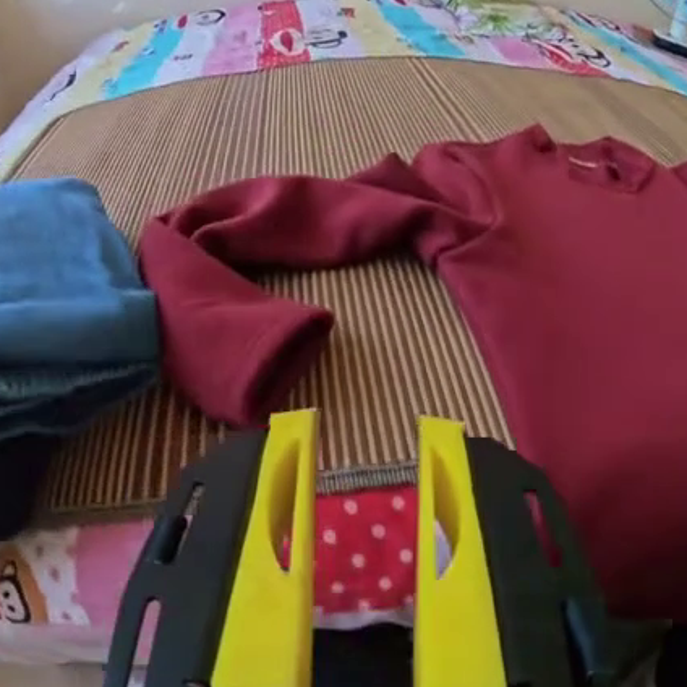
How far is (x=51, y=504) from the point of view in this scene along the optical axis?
11.74 inches

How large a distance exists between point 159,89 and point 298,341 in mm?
851

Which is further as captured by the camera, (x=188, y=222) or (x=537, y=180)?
(x=537, y=180)

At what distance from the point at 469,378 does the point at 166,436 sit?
0.24m

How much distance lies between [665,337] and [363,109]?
1.859 ft

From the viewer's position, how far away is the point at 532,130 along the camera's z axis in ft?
1.92

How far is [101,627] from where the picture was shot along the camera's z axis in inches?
10.01

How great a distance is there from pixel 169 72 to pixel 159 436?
1.00 m

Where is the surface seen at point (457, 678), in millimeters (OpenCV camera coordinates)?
(18, 51, 56)

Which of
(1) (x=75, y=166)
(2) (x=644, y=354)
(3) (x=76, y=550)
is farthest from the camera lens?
(1) (x=75, y=166)

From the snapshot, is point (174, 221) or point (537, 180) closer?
point (174, 221)

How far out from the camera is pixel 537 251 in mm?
424

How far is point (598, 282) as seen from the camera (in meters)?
0.40

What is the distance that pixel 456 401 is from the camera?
33.1 cm

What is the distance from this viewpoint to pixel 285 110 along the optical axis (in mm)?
716

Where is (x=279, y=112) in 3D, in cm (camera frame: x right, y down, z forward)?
(-10.6, -38.3, 71.4)

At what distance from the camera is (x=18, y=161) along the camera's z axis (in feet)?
2.37

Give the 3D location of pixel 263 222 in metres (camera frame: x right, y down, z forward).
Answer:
(-0.073, -0.111, 0.413)

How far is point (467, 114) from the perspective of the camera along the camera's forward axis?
690 millimetres

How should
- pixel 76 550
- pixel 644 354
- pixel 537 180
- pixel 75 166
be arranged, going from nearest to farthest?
pixel 76 550
pixel 644 354
pixel 537 180
pixel 75 166

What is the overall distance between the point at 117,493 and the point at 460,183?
43.5 centimetres

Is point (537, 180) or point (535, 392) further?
point (537, 180)

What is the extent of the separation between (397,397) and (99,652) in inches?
11.85
